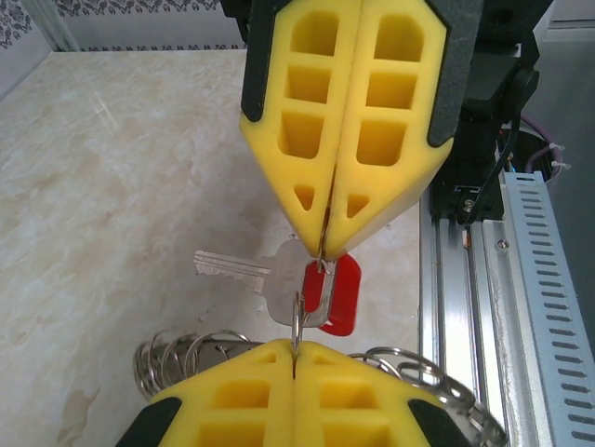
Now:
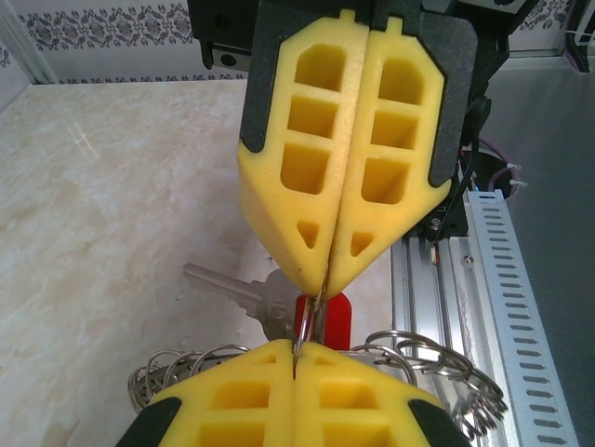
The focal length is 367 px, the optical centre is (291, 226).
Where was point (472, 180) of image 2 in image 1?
[509, 160]
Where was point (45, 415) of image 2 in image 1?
[66, 382]
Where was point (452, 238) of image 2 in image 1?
[485, 221]
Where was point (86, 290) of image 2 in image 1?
[107, 260]
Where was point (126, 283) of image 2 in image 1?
[146, 255]
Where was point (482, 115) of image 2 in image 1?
[526, 90]
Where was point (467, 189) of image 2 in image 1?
[503, 170]
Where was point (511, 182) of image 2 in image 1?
[553, 163]
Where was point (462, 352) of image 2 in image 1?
[492, 342]
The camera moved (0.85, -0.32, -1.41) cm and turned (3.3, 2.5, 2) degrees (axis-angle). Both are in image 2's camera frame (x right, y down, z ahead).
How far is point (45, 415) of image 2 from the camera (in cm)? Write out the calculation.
Same point in image 1: (66, 382)
Lens distortion: small
Corrected for the turn = (66, 382) rotated by (-3.3, -2.5, -2) degrees = (43, 421)
Disparity in y = 421 - 415 = 6 px, too small to triangulate
Depth by eye: about 31.9 cm
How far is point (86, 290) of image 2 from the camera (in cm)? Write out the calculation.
Same point in image 1: (107, 260)
Lens distortion: small
Corrected for the turn = (107, 260) rotated by (-3.3, -2.5, -2) degrees = (87, 289)
Disparity in x = 87 - 86 = 1 px, too small to triangulate
Depth by eye: about 40.0 cm
